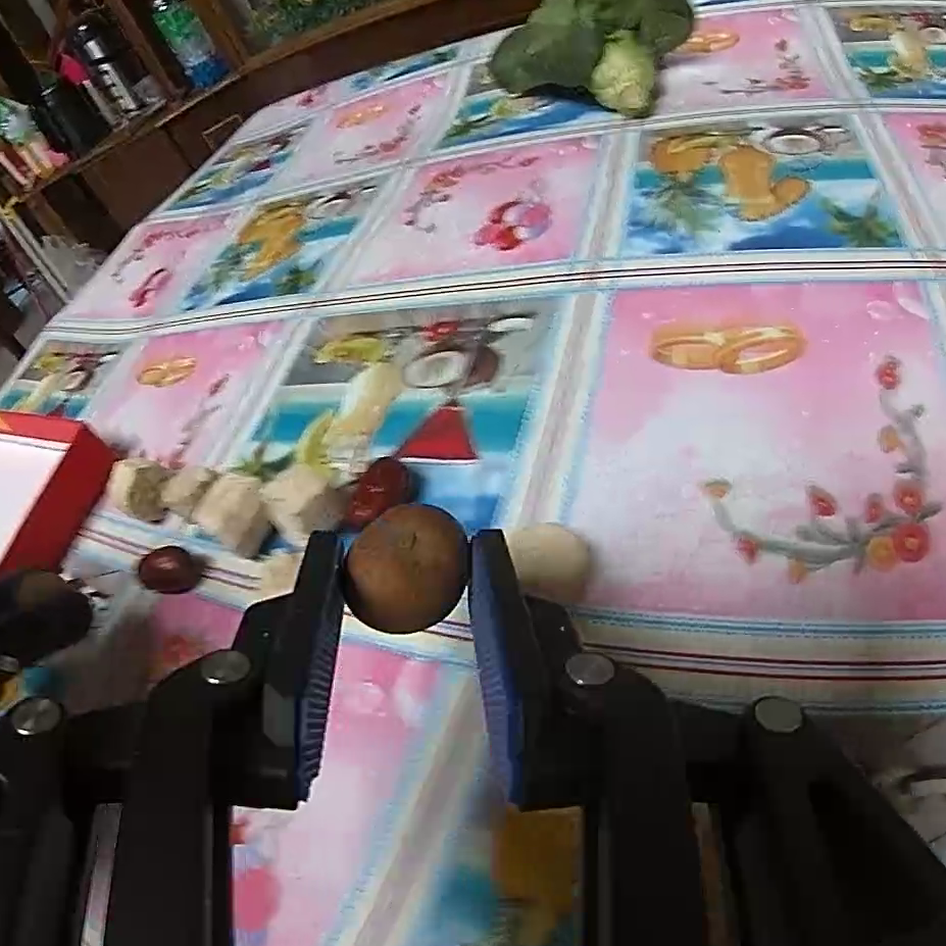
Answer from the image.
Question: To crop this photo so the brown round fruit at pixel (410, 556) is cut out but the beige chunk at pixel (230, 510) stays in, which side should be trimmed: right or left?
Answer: Right

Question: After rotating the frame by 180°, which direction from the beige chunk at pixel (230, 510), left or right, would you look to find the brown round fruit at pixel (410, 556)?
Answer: Left

